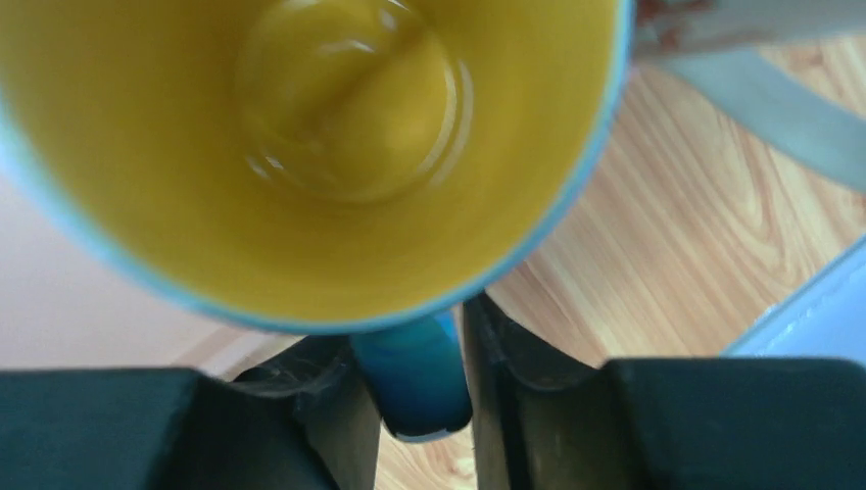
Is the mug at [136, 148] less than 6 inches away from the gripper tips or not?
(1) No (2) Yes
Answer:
2
